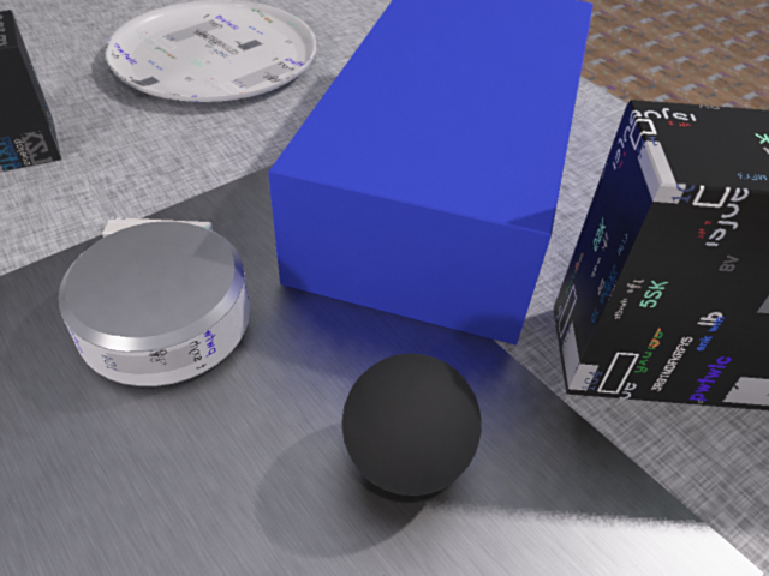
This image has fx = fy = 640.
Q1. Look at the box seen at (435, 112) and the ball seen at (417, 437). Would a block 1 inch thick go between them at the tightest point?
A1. Yep

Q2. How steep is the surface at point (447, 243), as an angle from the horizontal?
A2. Approx. 90°

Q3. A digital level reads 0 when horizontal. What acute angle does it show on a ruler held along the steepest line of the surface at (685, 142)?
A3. Approx. 0°

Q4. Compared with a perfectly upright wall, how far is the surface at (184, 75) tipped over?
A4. Approx. 90°

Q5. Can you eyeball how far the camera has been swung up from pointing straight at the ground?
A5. Approx. 43°

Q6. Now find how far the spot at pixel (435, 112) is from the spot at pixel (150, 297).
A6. Approx. 7 inches

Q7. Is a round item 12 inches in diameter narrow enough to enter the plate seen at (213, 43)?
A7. Nope

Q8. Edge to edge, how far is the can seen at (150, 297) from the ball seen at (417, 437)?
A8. Approx. 3 inches

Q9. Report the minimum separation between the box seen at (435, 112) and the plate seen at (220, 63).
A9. Approx. 3 inches

